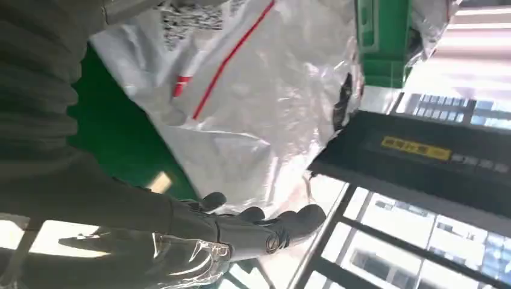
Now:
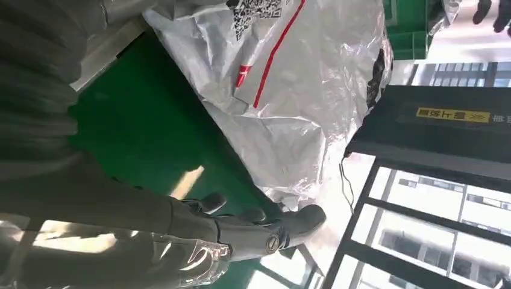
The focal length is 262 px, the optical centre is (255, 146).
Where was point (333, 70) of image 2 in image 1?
[293, 88]
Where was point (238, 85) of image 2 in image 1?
[176, 95]
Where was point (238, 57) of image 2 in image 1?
[175, 66]
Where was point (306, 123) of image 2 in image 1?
[254, 140]
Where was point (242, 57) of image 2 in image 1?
[179, 67]
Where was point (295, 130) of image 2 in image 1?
[243, 146]
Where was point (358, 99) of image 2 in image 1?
[322, 120]
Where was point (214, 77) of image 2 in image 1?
[148, 84]
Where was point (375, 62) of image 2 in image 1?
[342, 86]
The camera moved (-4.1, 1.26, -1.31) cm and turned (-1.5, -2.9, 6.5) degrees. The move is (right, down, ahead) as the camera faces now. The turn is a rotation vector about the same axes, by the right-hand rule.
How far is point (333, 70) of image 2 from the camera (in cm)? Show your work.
Match in image 1: (293, 88)
Lens distortion: small
Corrected for the turn = (293, 88) rotated by (1.5, 2.9, -6.5) degrees = (300, 76)
Shift in x = 300 - 333 = -33 px
Pixels from centre = 300 - 255 = 45 px
Depth = (focal length · move right - pixels from centre · move ahead) / shift = (262 · (-4.1) - 45 · (-1.31)) / (-33) = (-1074.2 - (-58.95)) / (-33) = -1015.25 / (-33) = 30.8 cm
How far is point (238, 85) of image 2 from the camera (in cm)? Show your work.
Match in image 1: (176, 95)
Lens distortion: small
Corrected for the turn = (176, 95) rotated by (1.5, 2.9, -6.5) degrees = (184, 97)
Shift in x = 184 - 238 = -54 px
Pixels from centre = 184 - 255 = -71 px
Depth = (focal length · move right - pixels from centre · move ahead) / shift = (262 · (-4.1) - (-71) · (-1.31)) / (-54) = (-1074.2 - 93.01) / (-54) = -1167.21 / (-54) = 21.6 cm
